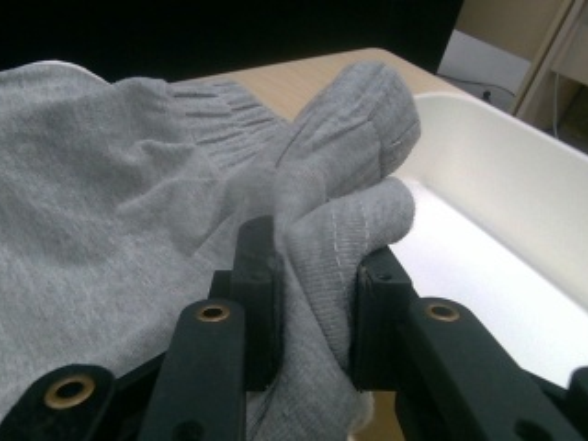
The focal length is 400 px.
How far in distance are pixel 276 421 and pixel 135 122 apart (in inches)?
5.23

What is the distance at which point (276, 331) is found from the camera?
0.082m

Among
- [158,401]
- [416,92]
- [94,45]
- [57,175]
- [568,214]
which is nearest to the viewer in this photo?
[158,401]

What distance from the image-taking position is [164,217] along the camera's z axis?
0.491 ft

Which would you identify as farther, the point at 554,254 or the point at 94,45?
the point at 94,45

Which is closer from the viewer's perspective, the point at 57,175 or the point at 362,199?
the point at 362,199

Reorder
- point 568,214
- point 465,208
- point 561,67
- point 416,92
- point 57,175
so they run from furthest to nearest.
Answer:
point 561,67 > point 416,92 > point 465,208 > point 568,214 > point 57,175

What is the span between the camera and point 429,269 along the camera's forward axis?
0.337m

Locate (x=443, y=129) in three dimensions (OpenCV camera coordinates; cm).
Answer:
(13.9, -8.5, 38.2)

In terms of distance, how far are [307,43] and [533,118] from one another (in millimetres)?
1170

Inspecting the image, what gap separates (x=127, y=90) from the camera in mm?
159

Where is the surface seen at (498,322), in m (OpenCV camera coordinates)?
(0.149, 0.075, 0.301)

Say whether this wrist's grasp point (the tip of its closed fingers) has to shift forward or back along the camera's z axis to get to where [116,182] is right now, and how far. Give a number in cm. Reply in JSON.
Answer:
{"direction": "forward", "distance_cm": 4.0}

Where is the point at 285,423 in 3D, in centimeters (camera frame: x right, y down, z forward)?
(-0.2, 4.0, 7.8)

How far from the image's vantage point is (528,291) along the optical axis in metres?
0.326

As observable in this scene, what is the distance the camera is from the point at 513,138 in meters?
0.342

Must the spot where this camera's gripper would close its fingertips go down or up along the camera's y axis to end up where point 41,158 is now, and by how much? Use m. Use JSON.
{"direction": "up", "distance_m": 0.031}

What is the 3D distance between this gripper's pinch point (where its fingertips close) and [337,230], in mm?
27

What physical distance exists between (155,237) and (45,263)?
0.037m

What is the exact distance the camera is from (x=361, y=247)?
0.290ft

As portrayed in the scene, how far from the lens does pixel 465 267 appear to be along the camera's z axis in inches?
13.40

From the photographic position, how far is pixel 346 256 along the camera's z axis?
3.40 inches

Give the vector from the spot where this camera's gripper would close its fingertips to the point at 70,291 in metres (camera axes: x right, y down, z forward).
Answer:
(-0.071, 0.014, 0.008)

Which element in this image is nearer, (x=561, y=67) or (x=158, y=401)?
(x=158, y=401)

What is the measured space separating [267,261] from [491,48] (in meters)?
2.981

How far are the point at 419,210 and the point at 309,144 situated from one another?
0.999ft
